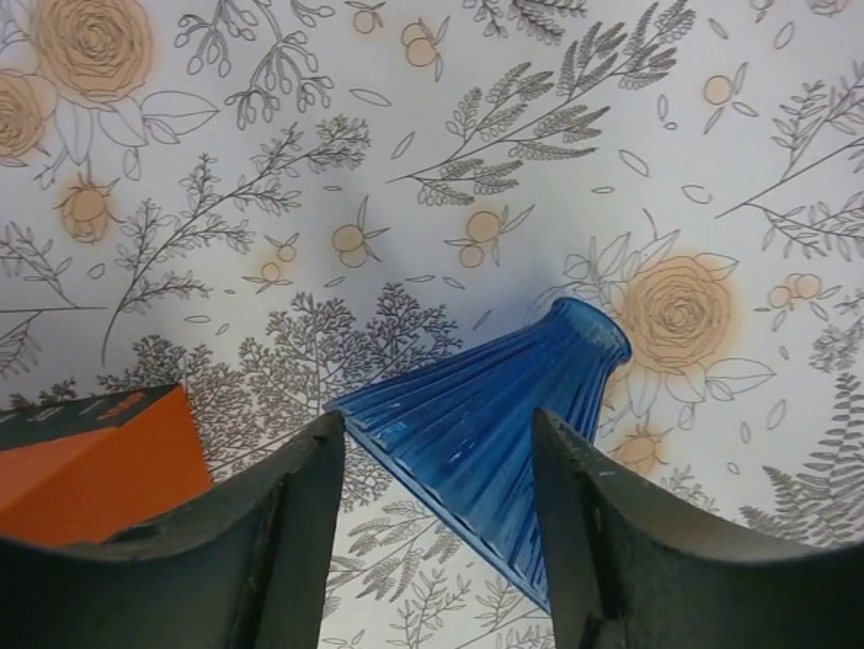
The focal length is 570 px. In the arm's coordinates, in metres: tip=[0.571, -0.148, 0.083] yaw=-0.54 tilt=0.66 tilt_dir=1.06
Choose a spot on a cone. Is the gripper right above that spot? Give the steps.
Cone: pixel (447, 425)
Spot straight below the gripper: (439, 406)
Error right in the image: about 0.003 m
Error up in the image: about -0.004 m
Image right, in the arm's axes = (cos(yaw), sin(yaw)) = (cos(-0.54), sin(-0.54)) = (0.858, -0.514)
Image up, in the arm's axes = (-sin(yaw), cos(yaw)) = (0.514, 0.858)
Move = error right * image right + error up * image up = 0.003 * (0.858, -0.514) + (-0.004) * (0.514, 0.858) = (0.001, -0.005) m
New position = tip + move = (0.571, -0.148) + (0.001, -0.005) = (0.572, -0.153) m
Distance to move = sqrt(0.001^2 + (-0.005)^2) = 0.005 m
Lined up (within 0.02 m)? 0.005 < 0.02, so yes
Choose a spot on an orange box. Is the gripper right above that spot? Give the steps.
Orange box: pixel (76, 472)
Spot straight below the gripper: (439, 406)
Error right in the image: about -0.096 m
Error up in the image: about -0.012 m
Image right, in the arm's axes = (cos(yaw), sin(yaw)) = (cos(-0.54), sin(-0.54)) = (0.858, -0.514)
Image up, in the arm's axes = (-sin(yaw), cos(yaw)) = (0.514, 0.858)
Move = error right * image right + error up * image up = -0.096 * (0.858, -0.514) + (-0.012) * (0.514, 0.858) = (-0.089, 0.039) m
New position = tip + move = (0.571, -0.148) + (-0.089, 0.039) = (0.482, -0.109) m
Distance to move = sqrt((-0.089)^2 + 0.039^2) = 0.097 m
Lined up (within 0.02 m)? 0.097 >= 0.02, so no
